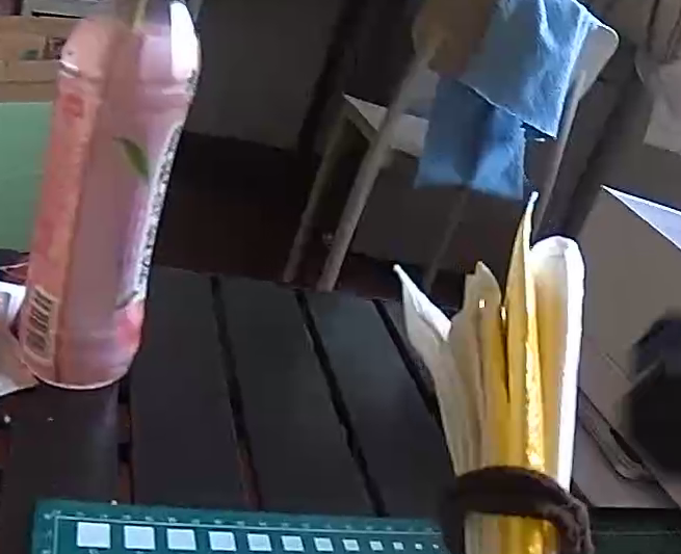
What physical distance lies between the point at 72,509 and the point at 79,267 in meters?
0.107

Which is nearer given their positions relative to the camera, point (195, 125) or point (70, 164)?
point (70, 164)

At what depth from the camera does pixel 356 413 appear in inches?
16.34

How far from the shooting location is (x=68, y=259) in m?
0.338

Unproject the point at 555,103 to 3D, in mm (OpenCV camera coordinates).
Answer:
(308, -269, 1116)

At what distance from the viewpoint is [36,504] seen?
28.7 cm

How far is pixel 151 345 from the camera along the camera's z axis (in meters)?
0.420

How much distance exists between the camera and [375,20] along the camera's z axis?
6.083ft

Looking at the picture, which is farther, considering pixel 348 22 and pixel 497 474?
pixel 348 22

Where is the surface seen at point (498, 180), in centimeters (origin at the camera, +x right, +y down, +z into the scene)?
(25.3, -16.3, 125.8)

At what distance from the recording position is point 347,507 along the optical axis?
34.3cm

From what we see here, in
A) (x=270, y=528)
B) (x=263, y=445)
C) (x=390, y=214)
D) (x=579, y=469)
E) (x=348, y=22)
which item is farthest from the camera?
(x=348, y=22)

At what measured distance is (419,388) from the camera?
45.8 cm

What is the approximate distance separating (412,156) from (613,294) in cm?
82.9

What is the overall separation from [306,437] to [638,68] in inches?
57.59

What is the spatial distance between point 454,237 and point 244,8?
0.858 meters

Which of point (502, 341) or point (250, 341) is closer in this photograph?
point (502, 341)

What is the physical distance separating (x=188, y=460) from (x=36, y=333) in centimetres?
9.8

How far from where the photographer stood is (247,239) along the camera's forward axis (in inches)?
73.18

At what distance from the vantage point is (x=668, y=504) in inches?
15.70

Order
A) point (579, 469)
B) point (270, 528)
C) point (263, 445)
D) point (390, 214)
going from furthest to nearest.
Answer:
point (390, 214)
point (579, 469)
point (263, 445)
point (270, 528)

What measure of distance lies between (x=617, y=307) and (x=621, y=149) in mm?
1387

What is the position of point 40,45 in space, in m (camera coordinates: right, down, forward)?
(-0.621, -0.493, 1.452)
